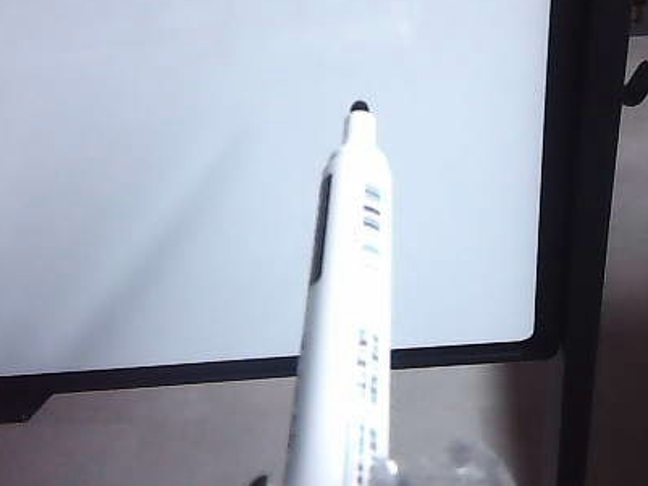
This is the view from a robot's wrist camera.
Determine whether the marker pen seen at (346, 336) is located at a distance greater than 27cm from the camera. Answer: No.
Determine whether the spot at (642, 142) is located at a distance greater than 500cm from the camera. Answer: No.
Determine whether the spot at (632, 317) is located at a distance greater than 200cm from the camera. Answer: No.
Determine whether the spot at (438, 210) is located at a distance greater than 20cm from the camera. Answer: Yes.
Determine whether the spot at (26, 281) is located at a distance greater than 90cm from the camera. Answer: No.
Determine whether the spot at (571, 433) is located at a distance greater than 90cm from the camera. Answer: No.
